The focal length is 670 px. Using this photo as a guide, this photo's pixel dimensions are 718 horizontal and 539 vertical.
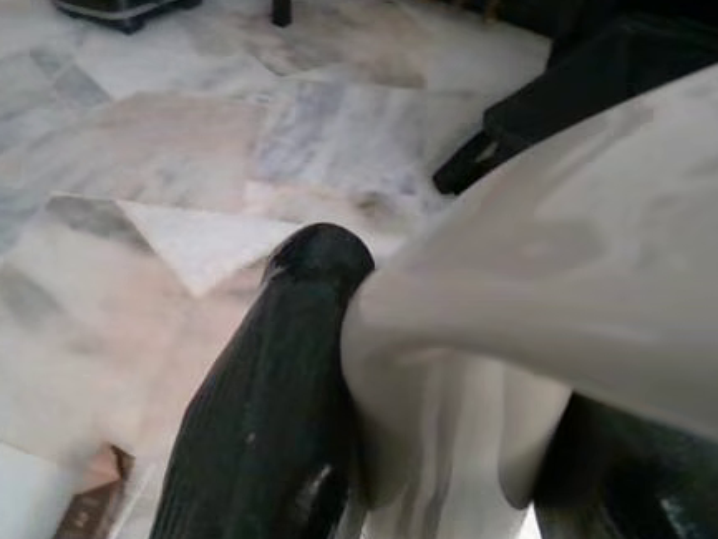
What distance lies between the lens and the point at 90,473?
79.2 cm

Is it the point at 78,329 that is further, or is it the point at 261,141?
the point at 261,141

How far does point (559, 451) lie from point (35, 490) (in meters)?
0.86

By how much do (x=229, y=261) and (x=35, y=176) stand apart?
40.4cm

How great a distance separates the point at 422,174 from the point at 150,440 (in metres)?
0.65

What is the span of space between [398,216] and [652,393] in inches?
41.77

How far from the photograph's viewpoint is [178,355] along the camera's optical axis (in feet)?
2.98

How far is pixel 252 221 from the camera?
108.9cm

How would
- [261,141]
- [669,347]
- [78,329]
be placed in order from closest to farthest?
[669,347]
[78,329]
[261,141]

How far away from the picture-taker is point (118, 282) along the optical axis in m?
0.98

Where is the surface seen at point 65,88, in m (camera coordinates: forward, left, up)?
(1.295, 0.594, 0.366)

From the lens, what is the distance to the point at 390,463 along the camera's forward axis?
7.1 centimetres

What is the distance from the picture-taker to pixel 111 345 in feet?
3.00

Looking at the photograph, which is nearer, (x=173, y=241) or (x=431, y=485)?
(x=431, y=485)

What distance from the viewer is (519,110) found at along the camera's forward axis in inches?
36.43

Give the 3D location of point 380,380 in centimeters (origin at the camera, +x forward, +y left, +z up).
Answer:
(6.5, -0.2, -1.1)

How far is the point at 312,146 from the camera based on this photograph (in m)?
1.23

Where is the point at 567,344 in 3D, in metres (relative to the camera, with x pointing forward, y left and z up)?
(0.071, -0.022, -0.008)

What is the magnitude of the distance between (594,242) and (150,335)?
3.014ft

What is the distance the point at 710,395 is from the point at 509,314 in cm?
2.0

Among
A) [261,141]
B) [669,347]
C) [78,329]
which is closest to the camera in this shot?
[669,347]

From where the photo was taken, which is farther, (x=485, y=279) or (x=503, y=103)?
(x=503, y=103)

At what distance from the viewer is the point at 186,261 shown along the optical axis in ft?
3.35
